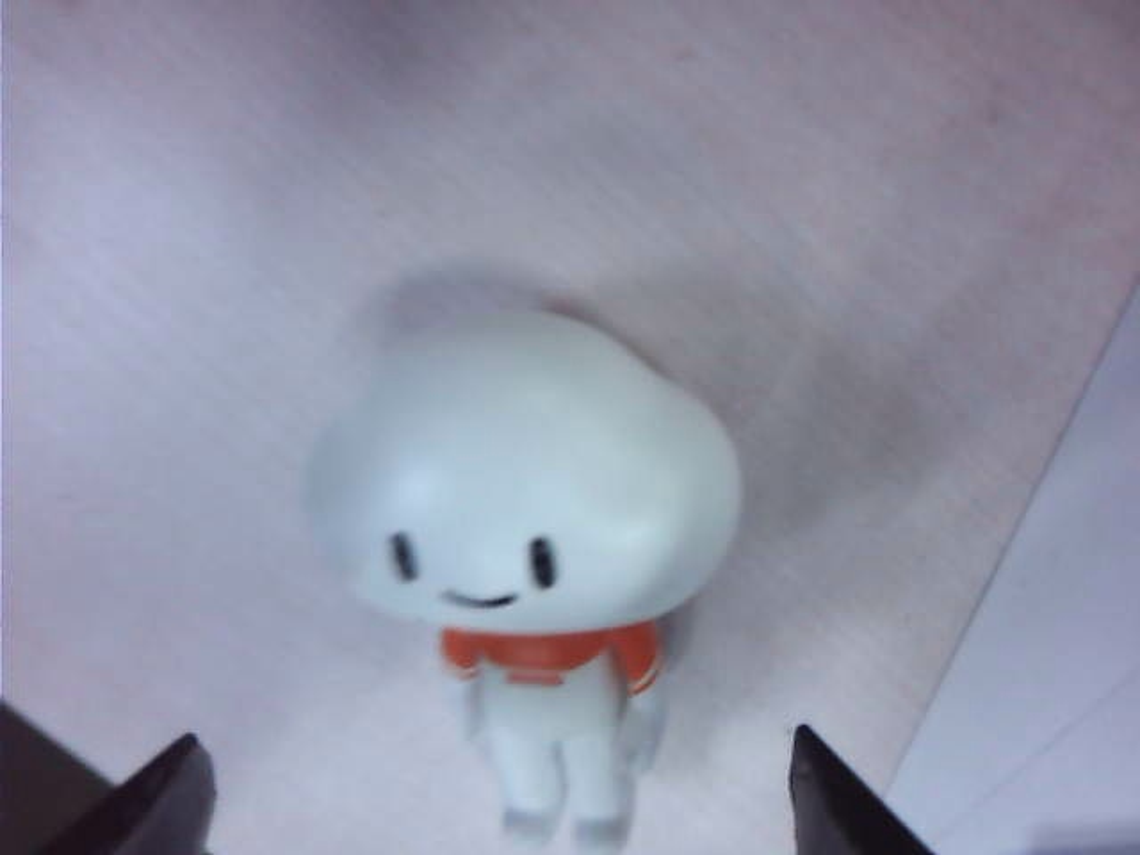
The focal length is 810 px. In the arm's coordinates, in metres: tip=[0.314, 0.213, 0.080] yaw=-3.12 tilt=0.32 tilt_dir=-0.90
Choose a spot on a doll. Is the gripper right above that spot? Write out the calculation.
Doll: at (524, 481)
Spot straight below the gripper: (549, 643)
Gap right in the image ≈ 0.001 m
Gap up in the image ≈ 0.030 m
Image right, in the arm's axes = (cos(yaw), sin(yaw)) = (cos(-3.12), sin(-3.12)) = (-1.000, -0.022)
Image up, in the arm's axes = (-sin(yaw), cos(yaw)) = (0.022, -1.000)
Move = gap right * image right + gap up * image up = 0.001 * (-1.000, -0.022) + 0.030 * (0.022, -1.000) = (0.000, -0.030) m
Target = tip + move = (0.314, 0.213) + (0.000, -0.030) = (0.314, 0.183) m
Length of the move = sqrt(0.000^2 + (-0.030)^2) = 0.030 m
Lined up (within 0.02 m)? 0.030 >= 0.02, so no
